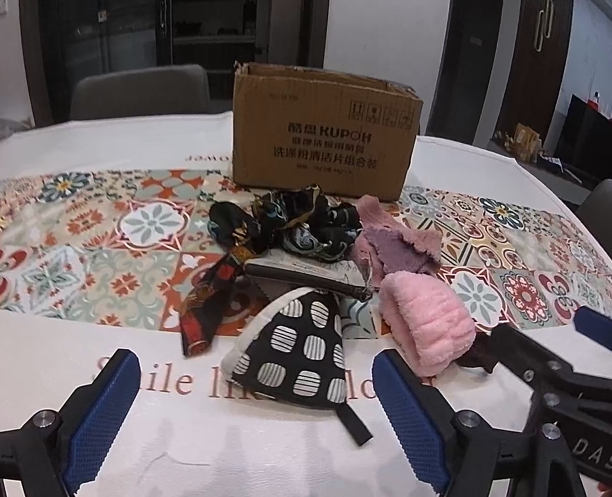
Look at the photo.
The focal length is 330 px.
Prompt: The spot at pixel (x=101, y=348) or the spot at pixel (x=516, y=319), farther from camera? Use a full sentence.
Response: Between the spot at pixel (x=516, y=319) and the spot at pixel (x=101, y=348), the one that lies farther from the camera is the spot at pixel (x=516, y=319).

Prompt: How far does the spot at pixel (x=75, y=47) lie from the point of view of this shot? No need to be exact. Use a full sentence.
Response: From where the picture was taken, the spot at pixel (x=75, y=47) is about 1150 mm away.

Prompt: Based on this photo, what's the distance between the spot at pixel (x=101, y=348) and the spot at pixel (x=308, y=64)? No need to be exact. Use a full sentence.
Response: The actual distance between the spot at pixel (x=101, y=348) and the spot at pixel (x=308, y=64) is close to 1488 mm.

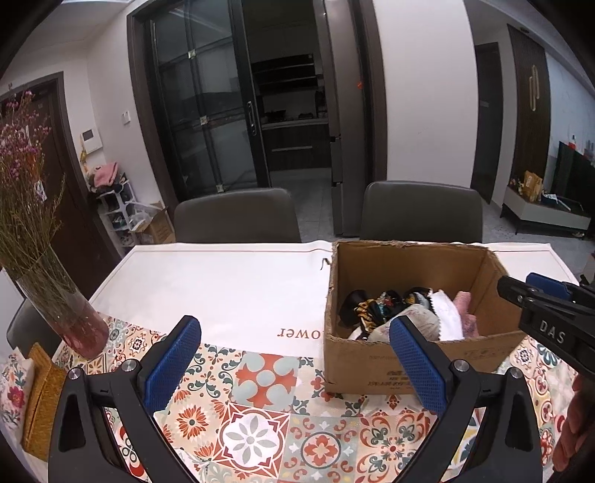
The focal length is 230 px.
Prompt: The spot at pixel (x=282, y=57) or the spot at pixel (x=372, y=78), farther from camera? Use a full sentence.
Response: Between the spot at pixel (x=372, y=78) and the spot at pixel (x=282, y=57), the one that lies farther from the camera is the spot at pixel (x=282, y=57).

Prompt: How far does the spot at pixel (x=161, y=148) lie from the point of view of this shot? No need to be exact. Use a full sentence.
Response: From where the picture was taken, the spot at pixel (x=161, y=148) is about 1341 mm away.

Prompt: Based on this photo, what's the distance between the spot at pixel (x=148, y=316) and the spot at pixel (x=151, y=376)? No need to be exact. Use a full sentence.
Response: The actual distance between the spot at pixel (x=148, y=316) and the spot at pixel (x=151, y=376) is close to 454 mm.

